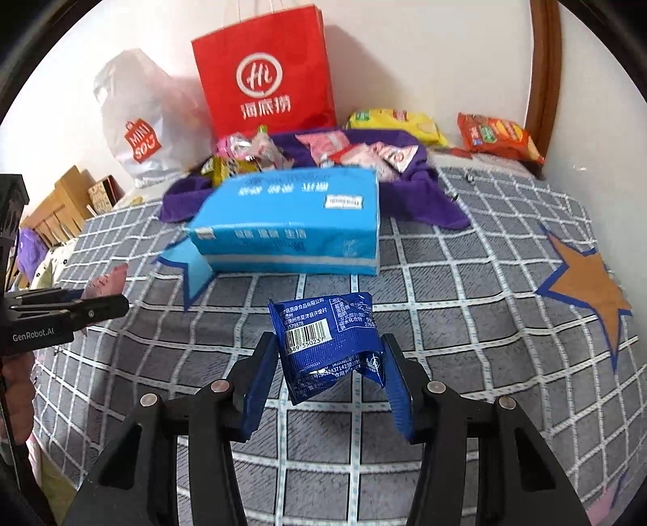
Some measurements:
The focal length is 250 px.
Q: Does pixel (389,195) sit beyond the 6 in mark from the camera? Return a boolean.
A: True
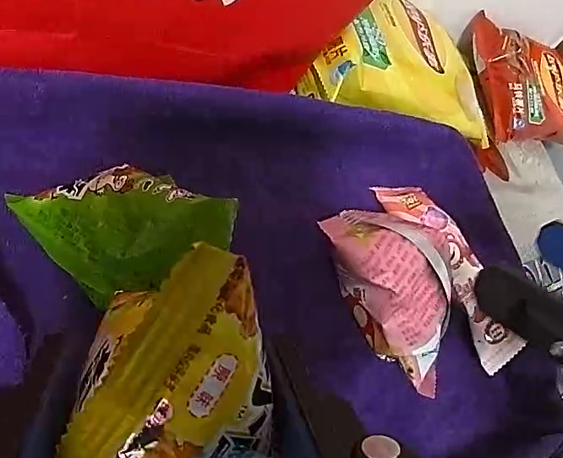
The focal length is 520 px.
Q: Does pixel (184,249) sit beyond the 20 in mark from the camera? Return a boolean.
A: False
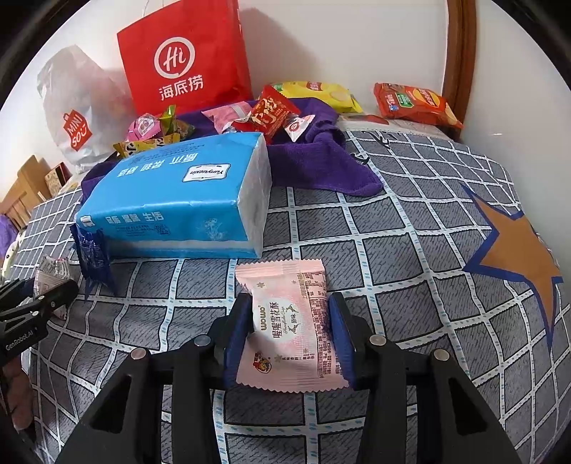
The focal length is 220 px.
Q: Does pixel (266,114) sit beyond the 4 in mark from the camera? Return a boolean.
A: True
